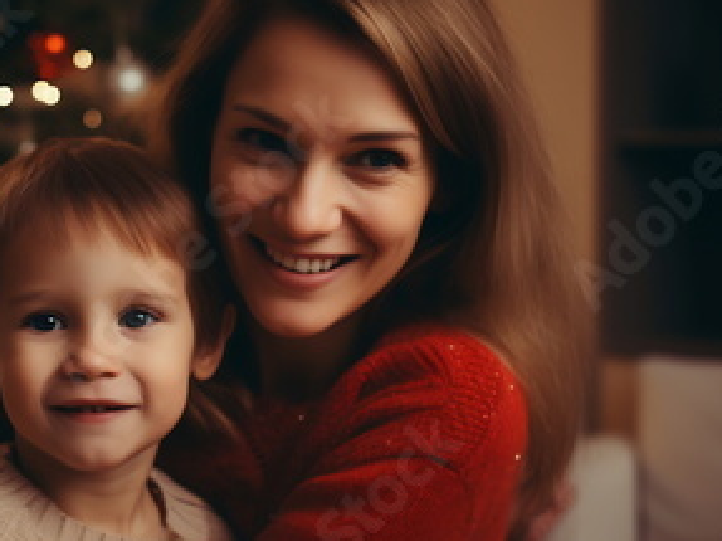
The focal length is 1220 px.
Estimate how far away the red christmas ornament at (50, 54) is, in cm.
235.7
